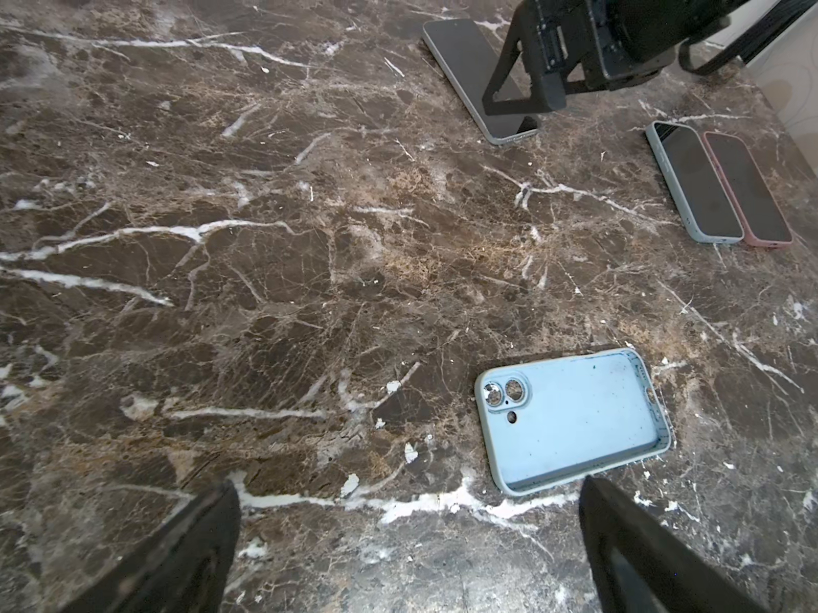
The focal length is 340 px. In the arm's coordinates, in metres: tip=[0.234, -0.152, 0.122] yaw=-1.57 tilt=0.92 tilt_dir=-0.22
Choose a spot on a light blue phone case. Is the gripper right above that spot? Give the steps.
Light blue phone case: pixel (573, 419)
Spot straight below the gripper: (350, 490)
Offset right in the picture ≈ 0.158 m
Offset up in the picture ≈ 0.040 m
Picture right, in the arm's axes = (cos(yaw), sin(yaw)) = (cos(-1.57), sin(-1.57)) = (0.001, -1.000)
Picture up, in the arm's axes = (-sin(yaw), cos(yaw)) = (1.000, 0.001)
Move = offset right × picture right + offset up × picture up = 0.158 × (0.001, -1.000) + 0.040 × (1.000, 0.001) = (0.040, -0.158) m
New position = tip + move = (0.234, -0.152) + (0.040, -0.158) = (0.274, -0.310) m
Length of the move = √(0.040² + (-0.158)²) = 0.163 m
Lined up (within 0.02 m)? 0.163 ≥ 0.02, so no
